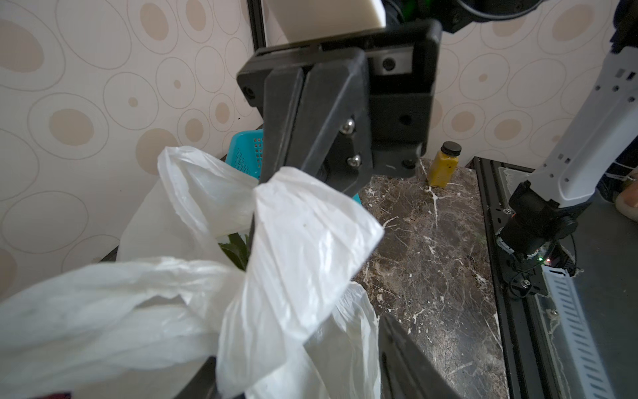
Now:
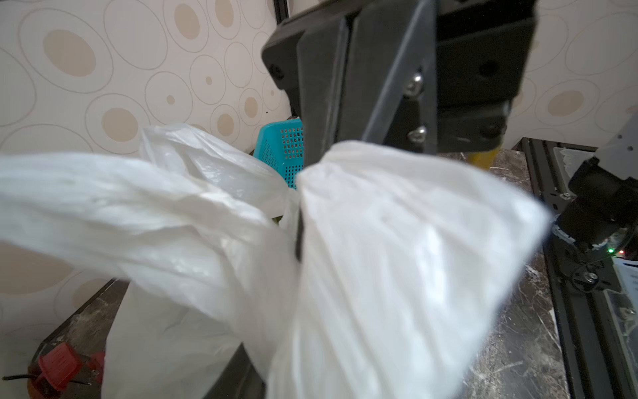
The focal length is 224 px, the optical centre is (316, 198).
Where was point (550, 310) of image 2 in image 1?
[494, 314]
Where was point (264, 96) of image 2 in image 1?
[236, 102]
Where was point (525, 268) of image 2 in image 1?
[475, 277]
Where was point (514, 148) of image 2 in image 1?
[467, 165]
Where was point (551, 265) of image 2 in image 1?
[496, 273]
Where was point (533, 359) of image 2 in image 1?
[480, 359]
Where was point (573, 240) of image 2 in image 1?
[513, 251]
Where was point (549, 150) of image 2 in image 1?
[495, 169]
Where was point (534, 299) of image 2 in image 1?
[482, 304]
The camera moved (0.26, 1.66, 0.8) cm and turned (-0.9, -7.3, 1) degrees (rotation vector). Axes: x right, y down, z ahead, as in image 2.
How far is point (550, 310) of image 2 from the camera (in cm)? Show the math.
Match in image 1: (494, 314)
Lens distortion: small, but non-square pixels can throw off triangulation
Estimated depth: about 33.2 cm
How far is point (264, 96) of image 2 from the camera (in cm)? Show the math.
Match in image 1: (236, 102)
Lens distortion: small
Without the rotation = (236, 102) rotated by (0.9, 7.3, -1) degrees = (265, 103)
Parallax in y = 103 - 96 = 7 px, too small to triangulate
Estimated depth: about 74.3 cm
